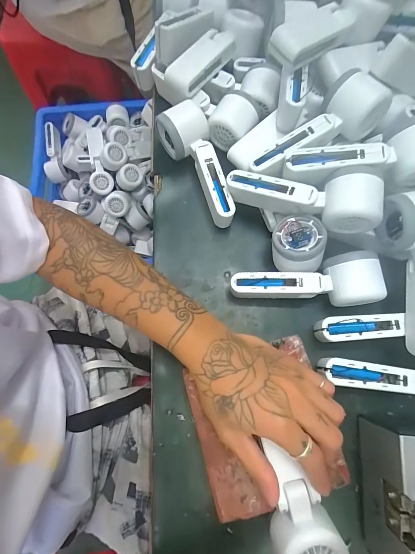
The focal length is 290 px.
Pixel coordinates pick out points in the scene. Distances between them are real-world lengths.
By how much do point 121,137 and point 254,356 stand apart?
0.68 meters

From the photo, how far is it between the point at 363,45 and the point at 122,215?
0.57 metres

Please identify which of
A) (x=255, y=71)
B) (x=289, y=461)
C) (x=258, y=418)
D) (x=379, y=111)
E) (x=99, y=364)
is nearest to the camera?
(x=258, y=418)

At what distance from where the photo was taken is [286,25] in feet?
1.06

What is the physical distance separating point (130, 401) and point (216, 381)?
29.9 cm

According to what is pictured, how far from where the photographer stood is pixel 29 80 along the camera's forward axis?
907 mm

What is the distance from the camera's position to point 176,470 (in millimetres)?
317

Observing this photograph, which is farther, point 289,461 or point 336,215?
point 336,215

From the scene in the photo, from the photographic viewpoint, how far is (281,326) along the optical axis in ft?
1.17

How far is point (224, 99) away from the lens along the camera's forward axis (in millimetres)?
375

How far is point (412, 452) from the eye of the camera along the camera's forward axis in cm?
24.9

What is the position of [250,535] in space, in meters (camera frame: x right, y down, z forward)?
(0.044, 0.266, 0.302)

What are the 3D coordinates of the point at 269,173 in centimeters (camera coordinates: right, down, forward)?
(7.0, -11.7, 33.3)

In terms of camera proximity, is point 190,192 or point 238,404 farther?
point 190,192

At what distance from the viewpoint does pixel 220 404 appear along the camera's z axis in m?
0.25

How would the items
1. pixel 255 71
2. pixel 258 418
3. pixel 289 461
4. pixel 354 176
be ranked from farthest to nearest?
pixel 255 71 > pixel 354 176 > pixel 289 461 > pixel 258 418

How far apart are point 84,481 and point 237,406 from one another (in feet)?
0.99

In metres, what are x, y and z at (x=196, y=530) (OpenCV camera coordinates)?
(-0.012, 0.263, 0.306)

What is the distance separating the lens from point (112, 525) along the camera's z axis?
42.4cm

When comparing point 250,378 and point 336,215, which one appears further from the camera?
point 336,215

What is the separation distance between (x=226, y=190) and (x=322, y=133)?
0.397 feet

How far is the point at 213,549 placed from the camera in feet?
0.99

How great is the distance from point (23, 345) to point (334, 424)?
1.077 ft
